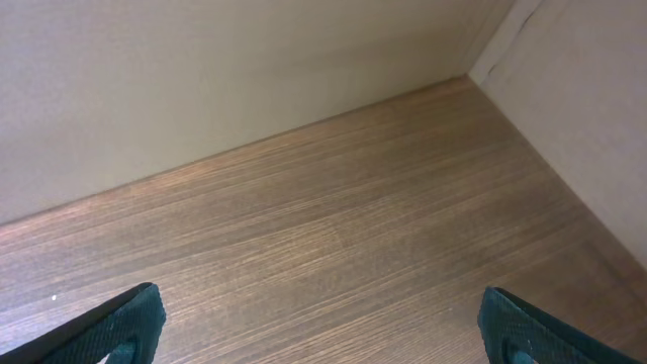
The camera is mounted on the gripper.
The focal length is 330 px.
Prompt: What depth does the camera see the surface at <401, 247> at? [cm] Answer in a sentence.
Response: From the lens, the surface at <401, 247> is about 38.5cm away.

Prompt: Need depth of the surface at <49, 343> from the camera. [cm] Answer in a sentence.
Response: Seen from the camera, the surface at <49, 343> lies at a depth of 6.0cm.

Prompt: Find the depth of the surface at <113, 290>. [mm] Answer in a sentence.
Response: The surface at <113, 290> has a depth from the camera of 340mm.

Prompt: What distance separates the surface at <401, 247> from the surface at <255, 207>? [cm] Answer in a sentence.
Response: Going straight from the surface at <401, 247> to the surface at <255, 207> covers 18.1cm.

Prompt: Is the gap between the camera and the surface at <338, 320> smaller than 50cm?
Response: Yes

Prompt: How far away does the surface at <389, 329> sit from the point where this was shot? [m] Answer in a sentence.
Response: The distance from the camera to the surface at <389, 329> is 0.340m.

